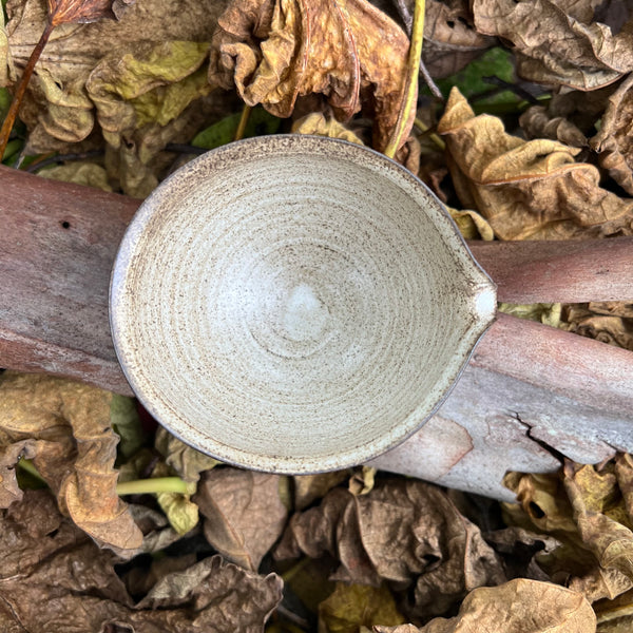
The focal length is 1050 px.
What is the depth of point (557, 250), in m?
0.369
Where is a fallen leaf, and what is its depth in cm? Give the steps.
Location: (397, 542)
Opposite edges: (291, 519), (500, 566)
Size in pixels = √((500 - 291)² + (566 - 519)²) = 214 px
Actual size ≈ 8.2 cm
Distance from the camera = focal length × actual size / size in pixels = 1050 × 8.2 / 214 = 40.2 cm
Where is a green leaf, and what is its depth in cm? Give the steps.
Location: (230, 129)
Opposite edges: (191, 141), (281, 119)
Size in pixels = √((281 - 191)² + (141 - 119)²) = 93 px
Actual size ≈ 3.6 cm
Distance from the camera = focal length × actual size / size in pixels = 1050 × 3.6 / 93 = 40.6 cm
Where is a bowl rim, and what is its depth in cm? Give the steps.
Location: (302, 147)
Opposite edges: (109, 318), (495, 289)
Size in pixels = √((495 - 109)² + (318 - 289)²) = 387 px
Actual size ≈ 12.6 cm
Distance from the camera = focal length × actual size / size in pixels = 1050 × 12.6 / 387 = 34.2 cm
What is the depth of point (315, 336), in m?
0.384
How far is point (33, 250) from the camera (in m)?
0.357
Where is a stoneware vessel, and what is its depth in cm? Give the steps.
Location: (294, 303)
Opposite edges: (111, 303), (494, 303)
Size in pixels = 494 - 111 = 383 px
Actual size ≈ 13.3 cm
Distance from the camera = focal length × actual size / size in pixels = 1050 × 13.3 / 383 = 36.5 cm
